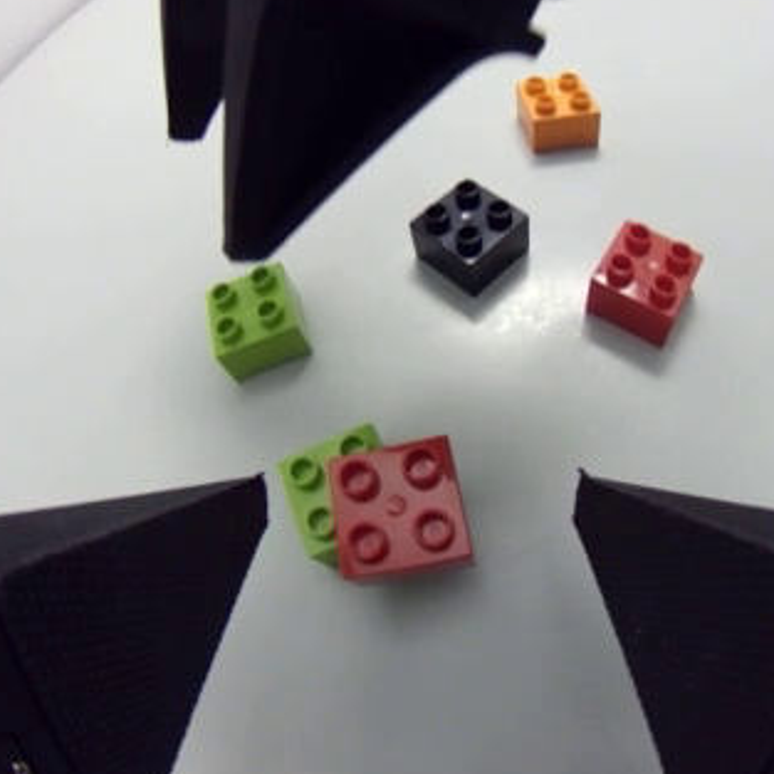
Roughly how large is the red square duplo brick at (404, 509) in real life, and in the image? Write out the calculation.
True span ≈ 3.1 cm
Opposite edges: (335, 523), (461, 498)
Apparent span = √((461 − 335)² + (523 − 498)²) = 128 px
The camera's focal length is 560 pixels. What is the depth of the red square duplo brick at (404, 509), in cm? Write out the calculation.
Depth = focal length × true span ÷ apparent span = 560 × 3.1 ÷ 128 = 13.6 cm
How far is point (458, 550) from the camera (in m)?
0.122
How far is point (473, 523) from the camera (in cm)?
16.3
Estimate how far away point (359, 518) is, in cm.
13.0
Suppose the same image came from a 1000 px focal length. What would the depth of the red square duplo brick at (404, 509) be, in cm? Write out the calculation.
Depth = focal length × true span ÷ apparent span = 1000 × 3.1 ÷ 128 = 24.2 cm
